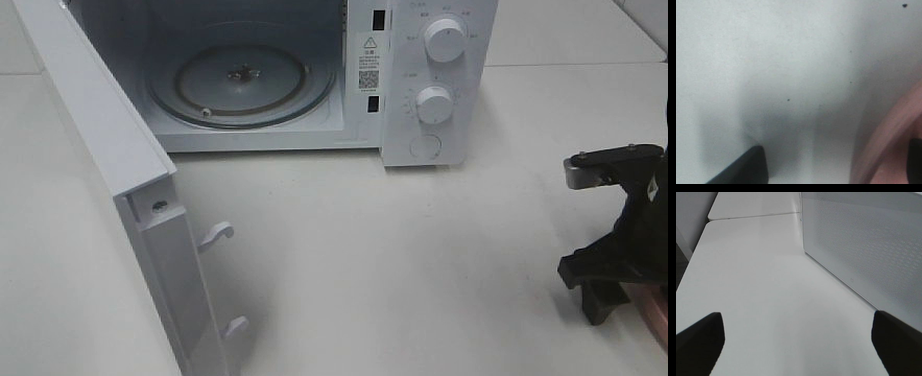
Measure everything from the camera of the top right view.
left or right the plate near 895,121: right
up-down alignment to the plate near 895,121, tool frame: up: 2.1 centimeters
